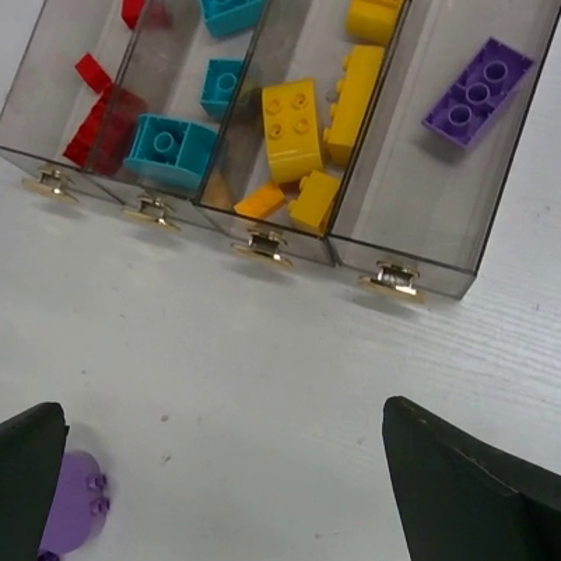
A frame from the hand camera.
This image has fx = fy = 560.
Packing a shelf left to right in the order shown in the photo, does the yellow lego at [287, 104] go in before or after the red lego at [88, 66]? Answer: After.
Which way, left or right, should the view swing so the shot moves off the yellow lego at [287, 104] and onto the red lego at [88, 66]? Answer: Left.
